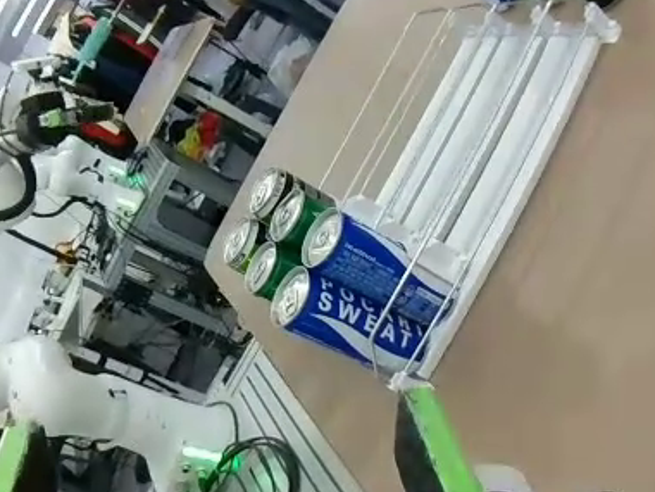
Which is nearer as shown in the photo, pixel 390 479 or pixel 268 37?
pixel 390 479

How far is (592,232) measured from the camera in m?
0.456

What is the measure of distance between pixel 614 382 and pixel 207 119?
3797 mm

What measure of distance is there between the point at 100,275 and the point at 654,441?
2714 millimetres

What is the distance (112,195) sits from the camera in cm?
263.5

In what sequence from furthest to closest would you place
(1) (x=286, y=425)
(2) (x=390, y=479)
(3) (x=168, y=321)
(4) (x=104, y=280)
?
(3) (x=168, y=321) → (4) (x=104, y=280) → (1) (x=286, y=425) → (2) (x=390, y=479)

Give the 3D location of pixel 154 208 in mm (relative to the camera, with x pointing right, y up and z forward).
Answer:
(-719, 159, 2541)

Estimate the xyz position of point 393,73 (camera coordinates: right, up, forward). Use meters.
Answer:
(0.094, 0.236, 0.840)

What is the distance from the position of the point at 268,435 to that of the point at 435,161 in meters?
0.550

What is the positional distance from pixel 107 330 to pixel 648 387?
3.151 meters

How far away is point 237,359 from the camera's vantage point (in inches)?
113.52

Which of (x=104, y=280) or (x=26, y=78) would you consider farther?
(x=104, y=280)

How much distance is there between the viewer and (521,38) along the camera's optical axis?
618 millimetres

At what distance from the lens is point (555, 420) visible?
0.411 meters

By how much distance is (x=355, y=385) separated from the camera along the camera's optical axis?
2.025ft

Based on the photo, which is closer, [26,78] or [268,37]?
[26,78]

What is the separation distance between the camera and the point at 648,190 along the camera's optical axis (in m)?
0.423

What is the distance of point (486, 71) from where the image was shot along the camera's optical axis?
648 mm

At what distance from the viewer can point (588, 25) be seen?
0.507m

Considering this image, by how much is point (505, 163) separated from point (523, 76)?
100mm

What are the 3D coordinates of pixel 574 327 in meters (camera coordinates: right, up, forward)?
(0.182, -0.059, 0.434)

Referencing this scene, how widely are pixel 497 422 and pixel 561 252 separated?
0.140 meters

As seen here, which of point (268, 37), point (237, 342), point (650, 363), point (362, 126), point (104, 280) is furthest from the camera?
point (268, 37)
